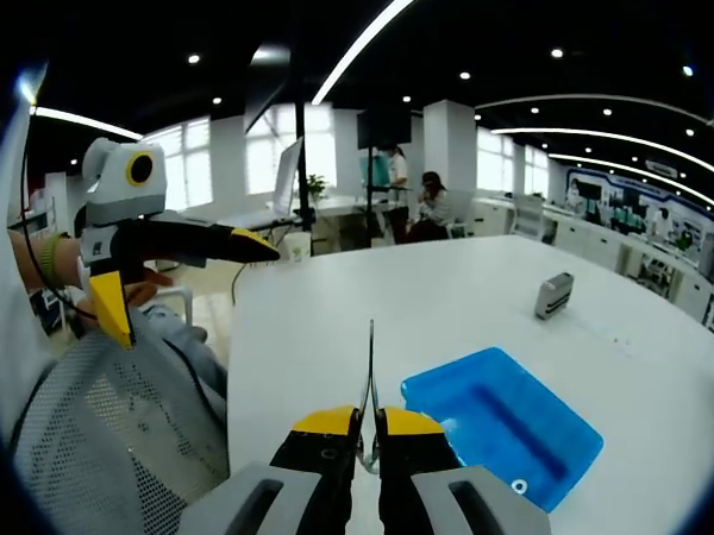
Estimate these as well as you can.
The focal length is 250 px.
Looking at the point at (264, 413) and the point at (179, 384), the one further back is the point at (264, 413).
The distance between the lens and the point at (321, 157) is 4.08 m.
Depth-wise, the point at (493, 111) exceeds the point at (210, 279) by 0.93 m.
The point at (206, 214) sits 3.62 m from the camera.
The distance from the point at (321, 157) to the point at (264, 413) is 4.42 m.
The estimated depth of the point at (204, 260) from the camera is 0.20 m.
